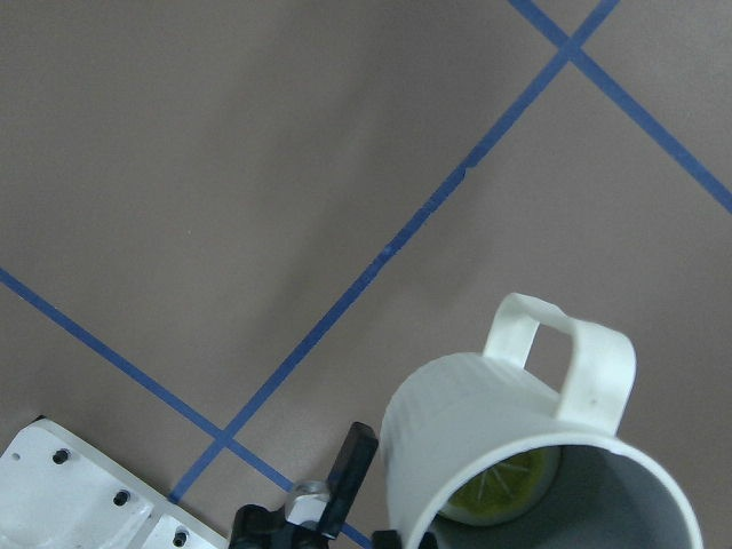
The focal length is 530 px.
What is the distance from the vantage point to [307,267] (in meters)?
0.40

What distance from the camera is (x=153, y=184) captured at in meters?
0.39

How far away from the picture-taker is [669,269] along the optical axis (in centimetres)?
38.9

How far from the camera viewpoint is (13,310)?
0.42m

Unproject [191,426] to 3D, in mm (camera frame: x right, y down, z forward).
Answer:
(-144, 122, 437)

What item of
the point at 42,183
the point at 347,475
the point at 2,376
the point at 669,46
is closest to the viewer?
the point at 347,475

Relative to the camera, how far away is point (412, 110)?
36.9 centimetres

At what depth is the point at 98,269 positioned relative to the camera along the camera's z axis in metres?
0.41

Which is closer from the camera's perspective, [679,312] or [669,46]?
[669,46]

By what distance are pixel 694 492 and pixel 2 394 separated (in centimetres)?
57.5

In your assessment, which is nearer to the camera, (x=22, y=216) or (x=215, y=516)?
(x=22, y=216)

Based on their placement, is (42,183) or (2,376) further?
(2,376)

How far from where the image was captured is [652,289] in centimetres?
39.4

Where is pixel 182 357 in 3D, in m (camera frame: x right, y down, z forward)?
(-0.146, 0.063, 0.422)

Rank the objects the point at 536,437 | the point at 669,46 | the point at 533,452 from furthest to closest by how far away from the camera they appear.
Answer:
the point at 669,46, the point at 533,452, the point at 536,437

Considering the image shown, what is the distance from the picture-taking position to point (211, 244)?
398 mm

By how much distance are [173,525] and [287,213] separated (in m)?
0.28

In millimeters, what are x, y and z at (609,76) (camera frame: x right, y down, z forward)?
(164, -136, 358)

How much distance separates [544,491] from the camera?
222 millimetres

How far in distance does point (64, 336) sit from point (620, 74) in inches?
17.90

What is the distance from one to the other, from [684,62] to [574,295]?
173 mm

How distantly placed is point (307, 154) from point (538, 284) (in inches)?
7.64

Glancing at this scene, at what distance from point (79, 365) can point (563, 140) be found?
1.338 feet
